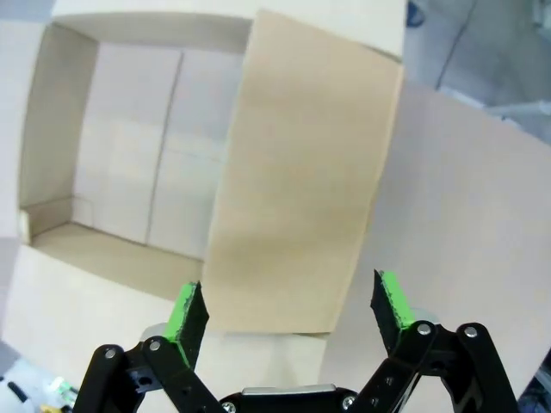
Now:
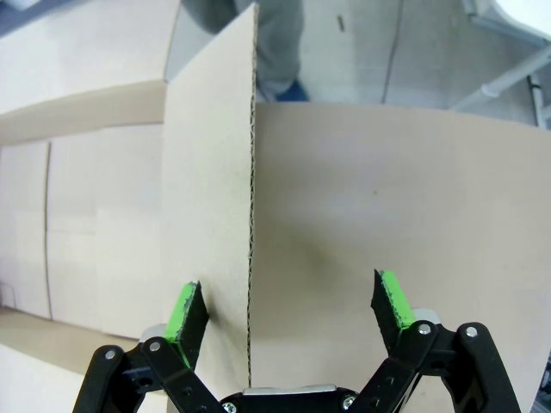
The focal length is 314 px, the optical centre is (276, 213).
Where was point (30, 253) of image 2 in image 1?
[131, 170]
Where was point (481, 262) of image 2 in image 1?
[533, 263]
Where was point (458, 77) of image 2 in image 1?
[511, 78]
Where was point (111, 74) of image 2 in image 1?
[343, 25]
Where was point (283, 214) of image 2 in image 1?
[421, 189]
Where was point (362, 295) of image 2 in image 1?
[455, 267]
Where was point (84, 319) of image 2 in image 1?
[193, 249]
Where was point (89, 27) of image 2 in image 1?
out of view
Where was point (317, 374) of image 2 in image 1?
hidden
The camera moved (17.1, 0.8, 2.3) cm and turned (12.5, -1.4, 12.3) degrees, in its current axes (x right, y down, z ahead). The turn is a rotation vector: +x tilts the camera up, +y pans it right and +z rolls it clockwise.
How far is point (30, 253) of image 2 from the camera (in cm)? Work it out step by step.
In image 1: (131, 170)
Lens distortion: too large to triangulate
Estimated depth ≈ 33.6 cm
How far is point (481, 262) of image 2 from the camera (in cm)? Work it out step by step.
In image 1: (533, 263)
Lens distortion: too large to triangulate
Estimated depth ≈ 30.4 cm
